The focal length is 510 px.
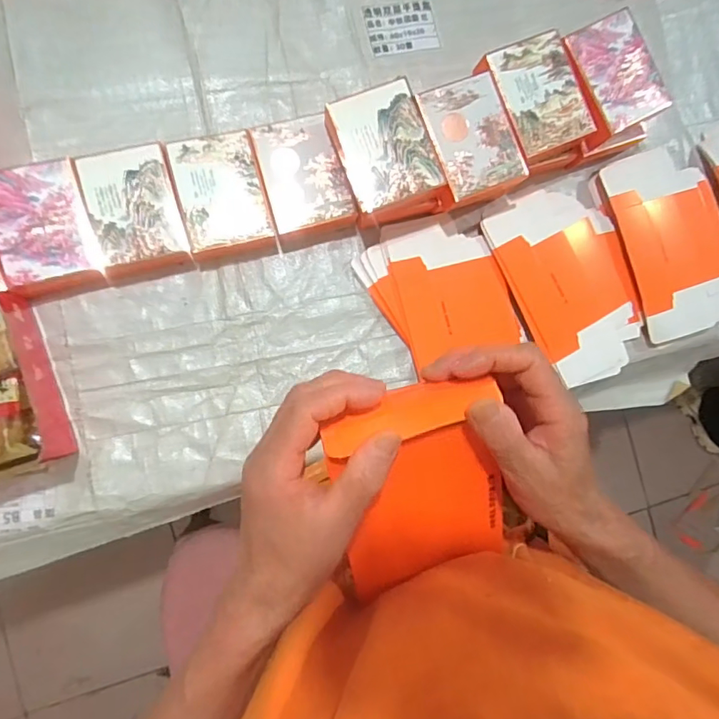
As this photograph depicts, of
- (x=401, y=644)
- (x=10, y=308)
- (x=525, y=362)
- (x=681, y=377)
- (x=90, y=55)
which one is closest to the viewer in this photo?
(x=401, y=644)

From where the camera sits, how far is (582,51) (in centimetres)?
59.9

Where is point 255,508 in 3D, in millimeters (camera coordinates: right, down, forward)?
(-50, 72, 248)

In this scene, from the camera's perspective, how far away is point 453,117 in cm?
57.8

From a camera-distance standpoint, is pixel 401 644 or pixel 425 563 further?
pixel 425 563

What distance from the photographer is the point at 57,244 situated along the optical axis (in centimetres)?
57.5

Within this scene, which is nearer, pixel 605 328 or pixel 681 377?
pixel 605 328

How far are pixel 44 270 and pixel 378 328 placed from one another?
387mm

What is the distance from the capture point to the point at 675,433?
4.809ft

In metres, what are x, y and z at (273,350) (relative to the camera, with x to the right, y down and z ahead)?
(-0.107, -0.011, 0.645)

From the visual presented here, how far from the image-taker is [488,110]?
1.919 ft

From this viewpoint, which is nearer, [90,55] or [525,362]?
[525,362]

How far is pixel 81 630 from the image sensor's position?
4.098 ft

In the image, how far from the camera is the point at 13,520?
608 mm

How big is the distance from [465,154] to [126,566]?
3.937 feet

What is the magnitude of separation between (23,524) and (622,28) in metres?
0.92

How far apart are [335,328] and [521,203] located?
298 mm

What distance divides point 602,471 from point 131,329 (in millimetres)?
1326

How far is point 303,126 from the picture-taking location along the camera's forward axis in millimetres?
611

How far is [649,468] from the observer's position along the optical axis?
1.46m

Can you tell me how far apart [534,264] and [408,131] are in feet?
0.80

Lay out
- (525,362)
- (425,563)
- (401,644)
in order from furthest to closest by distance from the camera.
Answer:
(425,563) → (525,362) → (401,644)

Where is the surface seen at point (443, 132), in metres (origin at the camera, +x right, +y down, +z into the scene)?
(0.095, -0.259, 0.574)
